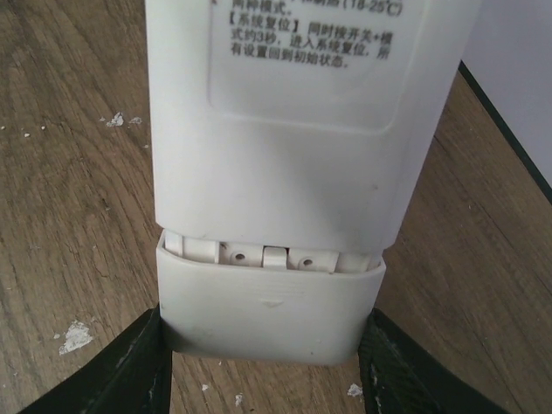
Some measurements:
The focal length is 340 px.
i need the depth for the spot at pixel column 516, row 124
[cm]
40.1 centimeters

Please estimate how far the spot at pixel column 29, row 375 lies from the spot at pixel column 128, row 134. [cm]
17.5 centimeters

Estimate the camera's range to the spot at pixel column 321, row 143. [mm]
64 millimeters

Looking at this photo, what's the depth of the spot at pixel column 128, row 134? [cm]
26.9 centimeters

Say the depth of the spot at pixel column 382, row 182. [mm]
68 millimeters

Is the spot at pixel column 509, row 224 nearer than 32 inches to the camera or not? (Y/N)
Y

